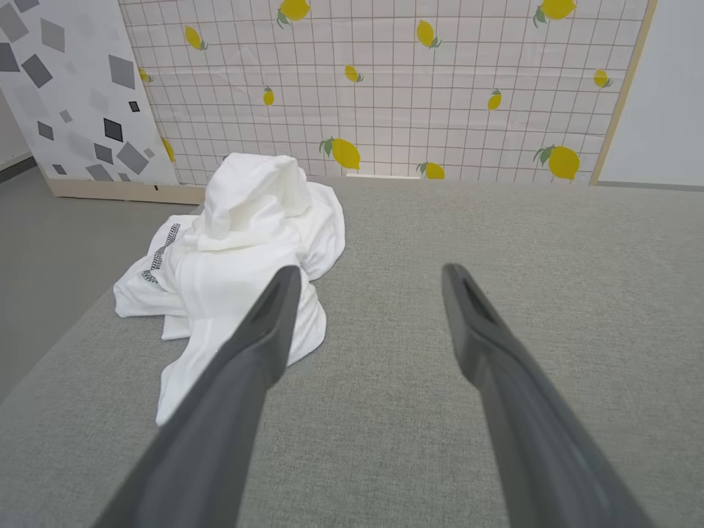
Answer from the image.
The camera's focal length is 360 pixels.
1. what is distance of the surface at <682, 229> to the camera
0.369 m
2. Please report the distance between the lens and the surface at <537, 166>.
0.935 m
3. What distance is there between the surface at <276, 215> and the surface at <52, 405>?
0.220 m
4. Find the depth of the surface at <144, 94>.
0.998 m
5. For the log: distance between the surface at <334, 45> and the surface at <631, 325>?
0.854 m
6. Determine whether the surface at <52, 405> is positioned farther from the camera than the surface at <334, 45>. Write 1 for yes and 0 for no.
0
